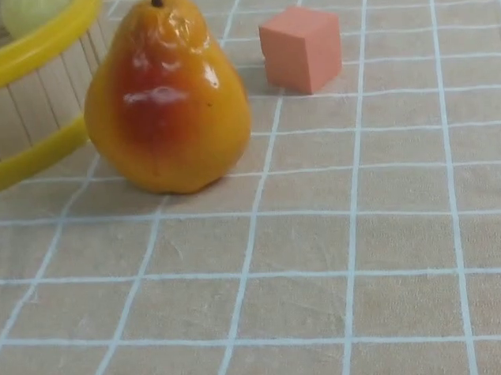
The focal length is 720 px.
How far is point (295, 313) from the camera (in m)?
0.289
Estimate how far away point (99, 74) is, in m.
0.337
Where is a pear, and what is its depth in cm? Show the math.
Pixel: (166, 102)
Endpoints: (114, 36), (225, 175)
Apparent size = sqrt((225 - 114)^2 + (175 - 36)^2) = 178 px
Actual size ≈ 8.0 cm
Distance = focal length * actual size / apparent size = 720 * 8.0 / 178 = 32.4 cm
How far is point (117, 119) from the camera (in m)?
0.327
